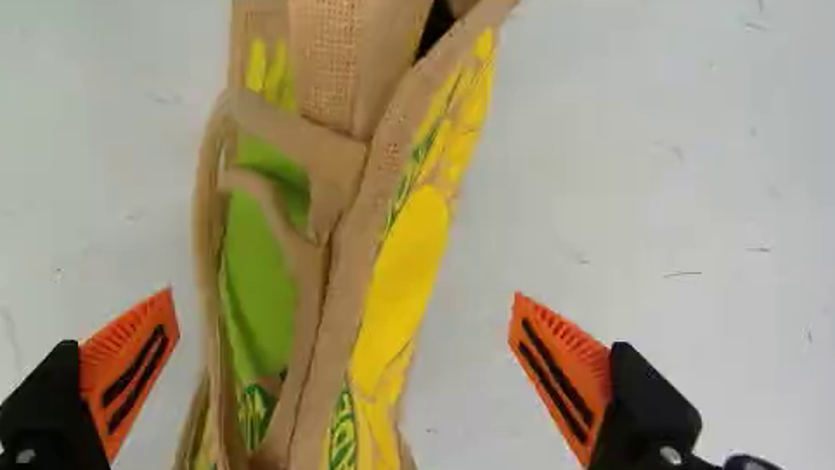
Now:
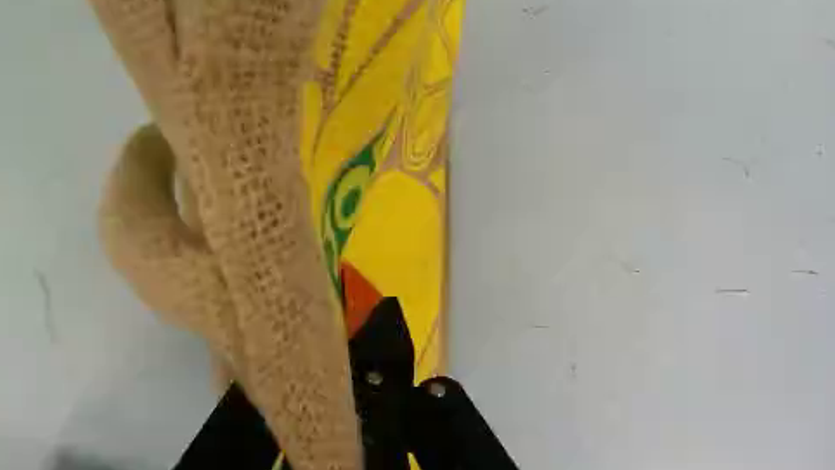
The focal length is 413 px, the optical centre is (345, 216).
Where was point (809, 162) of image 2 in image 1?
[741, 142]
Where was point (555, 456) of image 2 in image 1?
[530, 454]
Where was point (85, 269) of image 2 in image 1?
[46, 301]
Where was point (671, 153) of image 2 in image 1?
[602, 145]
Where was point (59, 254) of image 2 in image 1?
[20, 288]
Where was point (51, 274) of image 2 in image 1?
[13, 309]
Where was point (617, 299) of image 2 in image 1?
[570, 291]
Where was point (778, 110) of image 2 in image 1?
[702, 94]
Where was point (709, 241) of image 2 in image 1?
[652, 227]
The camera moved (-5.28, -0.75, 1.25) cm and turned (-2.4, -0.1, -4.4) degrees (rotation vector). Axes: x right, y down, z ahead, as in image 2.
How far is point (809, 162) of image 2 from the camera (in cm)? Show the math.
In image 1: (741, 142)
Lens distortion: too large to triangulate
Depth by eye ~ 40.0 cm
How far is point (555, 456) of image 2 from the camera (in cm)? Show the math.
In image 1: (530, 454)
Lens distortion: small
With the camera's turn undone = (530, 454) rotated by (2.4, 0.1, 4.4) degrees = (509, 445)
Disparity in x = 509 - 555 = -46 px
Pixels from centre = 509 - 345 = 164 px
Depth = (focal length * move right - pixels from centre * move ahead) / disparity = (413 * (-5.28) - 164 * 1.25) / (-46) = (-2180.64 - 205) / (-46) = -2385.64 / (-46) = 51.9 cm
